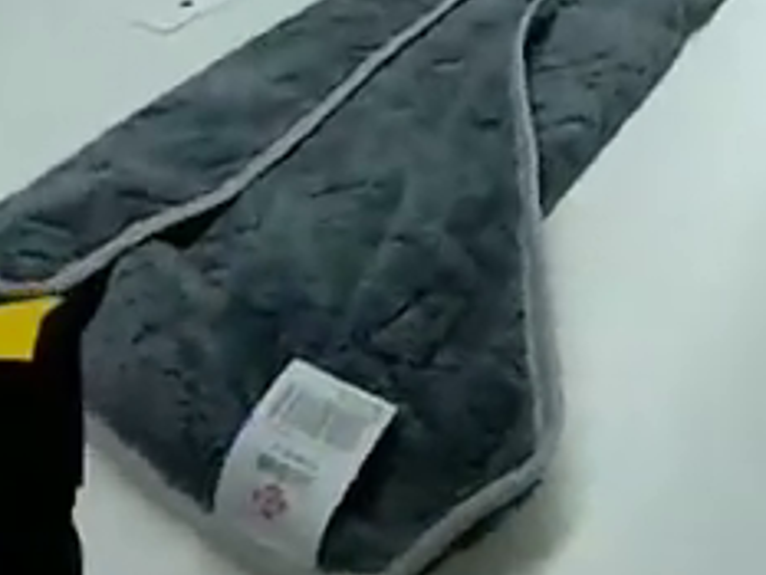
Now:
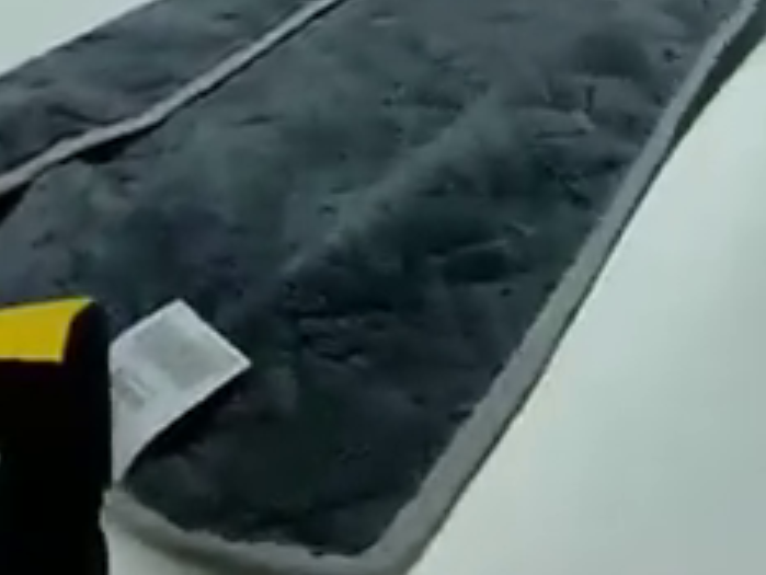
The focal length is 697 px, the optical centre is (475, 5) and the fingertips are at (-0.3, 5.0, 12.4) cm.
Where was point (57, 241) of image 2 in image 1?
[159, 333]
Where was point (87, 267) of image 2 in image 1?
[198, 359]
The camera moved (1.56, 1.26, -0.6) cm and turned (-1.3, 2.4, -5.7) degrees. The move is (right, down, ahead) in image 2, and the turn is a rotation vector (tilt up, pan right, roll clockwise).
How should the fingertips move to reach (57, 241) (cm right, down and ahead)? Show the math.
Match in image 1: (159, 333)
Lens distortion: too large to triangulate
Depth ~ 18.8 cm
Right of the camera ~ -13.6 cm
Down from the camera ~ 7.7 cm
Offset = (right, down, depth) - fingertips = (-13.6, 7.7, 18.8) - (-0.3, 5.0, 12.4) = (-13.3, 2.7, 6.4) cm
Between the fingers? no
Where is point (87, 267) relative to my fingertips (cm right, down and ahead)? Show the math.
Match in image 1: (198, 359)
Lens distortion: too large to triangulate
Depth ~ 18.0 cm
Right of the camera ~ -12.0 cm
Down from the camera ~ 8.1 cm
Offset = (right, down, depth) - fingertips = (-12.0, 8.1, 18.0) - (-0.3, 5.0, 12.4) = (-11.7, 3.1, 5.6) cm
Between the fingers? no
